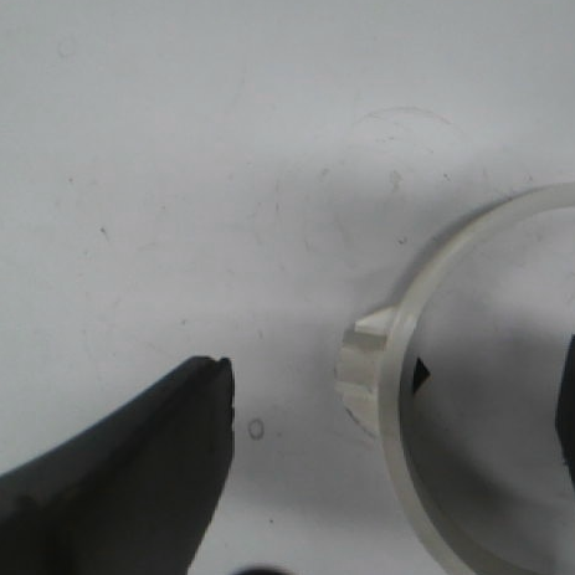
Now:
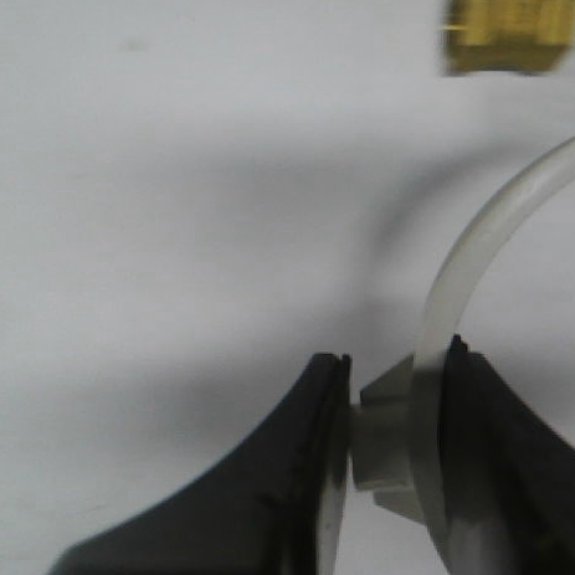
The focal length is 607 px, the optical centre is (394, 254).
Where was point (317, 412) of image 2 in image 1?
on the gripper
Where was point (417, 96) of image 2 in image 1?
out of view
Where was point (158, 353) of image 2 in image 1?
out of view
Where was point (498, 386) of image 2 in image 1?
on the gripper
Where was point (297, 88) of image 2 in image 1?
out of view
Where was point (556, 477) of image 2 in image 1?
on the gripper
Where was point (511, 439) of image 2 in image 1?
on the gripper
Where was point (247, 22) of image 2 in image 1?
out of view
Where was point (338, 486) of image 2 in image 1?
on the gripper
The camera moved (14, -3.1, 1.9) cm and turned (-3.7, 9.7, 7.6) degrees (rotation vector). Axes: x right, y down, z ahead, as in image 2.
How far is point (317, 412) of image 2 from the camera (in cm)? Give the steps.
Same point in image 1: it moves with the camera, so can't triangulate
Estimated depth ≈ 9.5 cm
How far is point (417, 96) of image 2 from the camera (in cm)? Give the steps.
Same point in image 1: out of view, so can't triangulate
Estimated depth ≈ 18.8 cm
